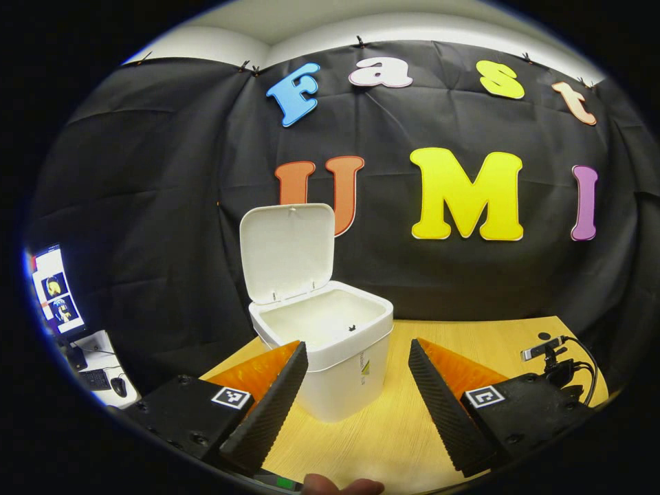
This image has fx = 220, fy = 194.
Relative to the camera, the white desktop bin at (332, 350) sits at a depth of 25 centimeters.
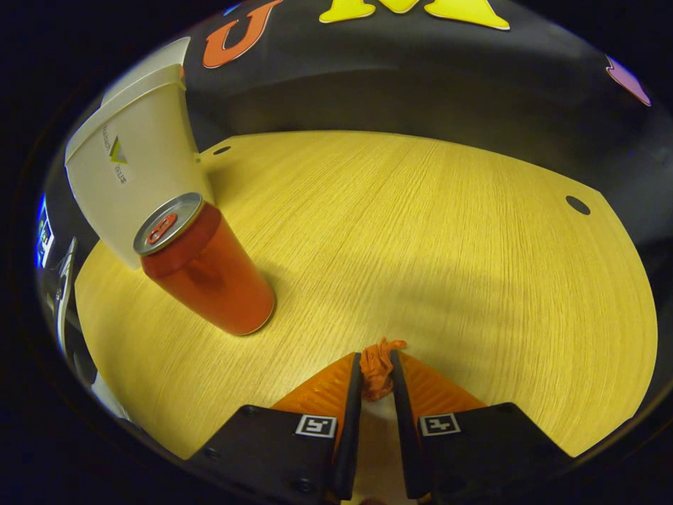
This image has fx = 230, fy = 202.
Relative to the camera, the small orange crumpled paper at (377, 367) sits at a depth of 12 centimeters.
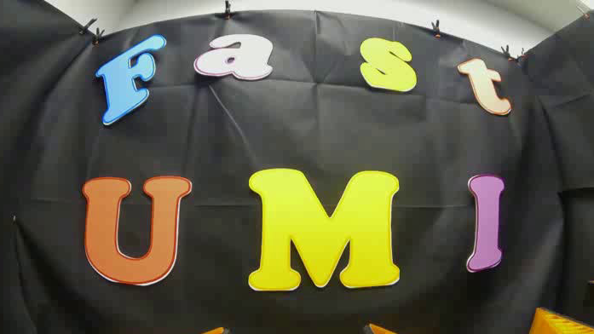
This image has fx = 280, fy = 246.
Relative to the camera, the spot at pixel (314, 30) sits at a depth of 75 centimeters.
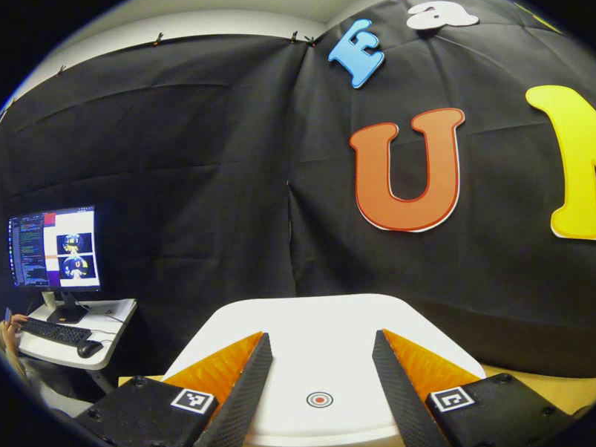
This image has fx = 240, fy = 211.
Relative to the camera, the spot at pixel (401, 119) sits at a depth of 47 centimeters.
